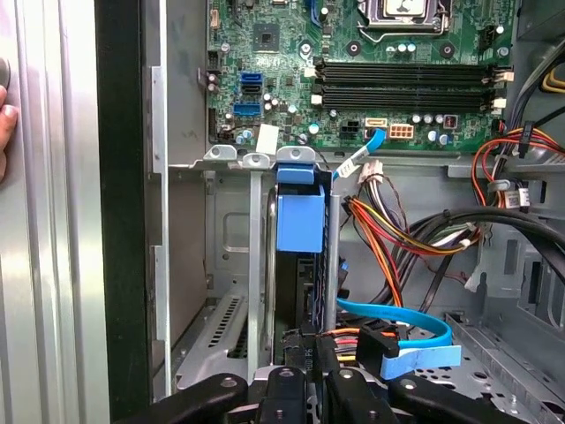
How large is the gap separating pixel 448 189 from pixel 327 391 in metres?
0.251

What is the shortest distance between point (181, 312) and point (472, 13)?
320 mm

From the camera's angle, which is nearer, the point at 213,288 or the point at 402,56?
the point at 402,56

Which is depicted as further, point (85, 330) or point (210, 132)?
point (85, 330)

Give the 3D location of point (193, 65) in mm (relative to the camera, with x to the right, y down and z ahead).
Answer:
(-66, -113, 261)

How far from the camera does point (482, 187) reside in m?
0.298

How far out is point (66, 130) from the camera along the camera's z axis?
0.323 metres

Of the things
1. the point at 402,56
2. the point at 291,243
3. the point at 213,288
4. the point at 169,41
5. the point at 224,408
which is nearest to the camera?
the point at 224,408

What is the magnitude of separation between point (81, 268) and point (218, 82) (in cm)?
22.2

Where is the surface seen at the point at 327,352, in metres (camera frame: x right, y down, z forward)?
(0.017, 0.050, 0.129)

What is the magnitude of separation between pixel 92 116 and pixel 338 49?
0.229 metres

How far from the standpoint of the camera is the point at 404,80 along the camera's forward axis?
0.915 feet

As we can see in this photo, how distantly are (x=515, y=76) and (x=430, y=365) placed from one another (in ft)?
0.887

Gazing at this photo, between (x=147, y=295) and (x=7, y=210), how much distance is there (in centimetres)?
27.8

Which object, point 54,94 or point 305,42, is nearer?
point 305,42

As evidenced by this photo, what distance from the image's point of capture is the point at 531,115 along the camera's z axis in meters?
0.292

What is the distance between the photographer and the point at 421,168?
0.990 ft

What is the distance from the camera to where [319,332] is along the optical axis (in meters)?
0.167

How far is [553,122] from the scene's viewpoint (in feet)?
0.957

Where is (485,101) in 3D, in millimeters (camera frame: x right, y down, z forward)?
(162, -91, 274)

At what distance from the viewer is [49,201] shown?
332mm

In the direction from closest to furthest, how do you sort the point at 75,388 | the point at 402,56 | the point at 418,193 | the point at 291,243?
the point at 291,243
the point at 402,56
the point at 418,193
the point at 75,388

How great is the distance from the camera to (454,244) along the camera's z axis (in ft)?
0.901
